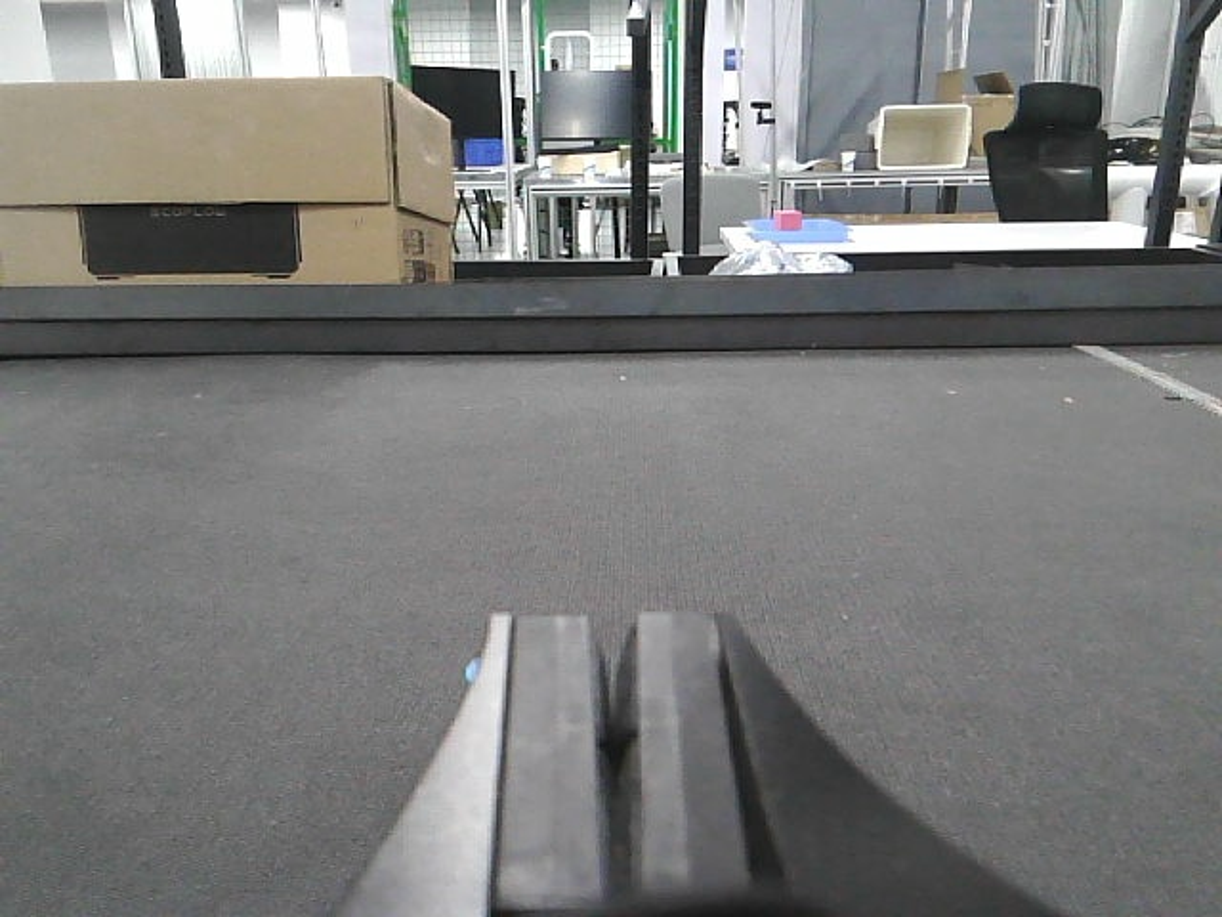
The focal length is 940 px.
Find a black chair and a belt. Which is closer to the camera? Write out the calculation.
Black chair: pixel (1051, 130), depth ≈ 282.0 cm
Belt: pixel (860, 497), depth ≈ 61.3 cm
Compare the depths: 61.3 < 282.0
Closer: belt
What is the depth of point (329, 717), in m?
0.393
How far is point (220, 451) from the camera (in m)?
0.734
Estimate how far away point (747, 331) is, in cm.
101.6
